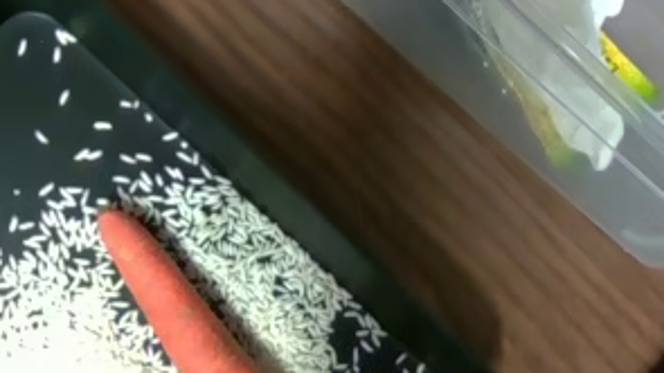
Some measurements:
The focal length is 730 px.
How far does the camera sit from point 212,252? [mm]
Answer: Roughly 297 millimeters.
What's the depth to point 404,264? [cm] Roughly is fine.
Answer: Point 404,264 sits about 32 centimeters away.
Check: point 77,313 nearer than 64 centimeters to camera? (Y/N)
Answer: Y
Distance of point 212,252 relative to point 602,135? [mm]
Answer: Straight line: 154 millimeters.
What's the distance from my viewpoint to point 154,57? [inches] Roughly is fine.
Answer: 11 inches, roughly.
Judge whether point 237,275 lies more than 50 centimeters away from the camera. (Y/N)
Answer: N
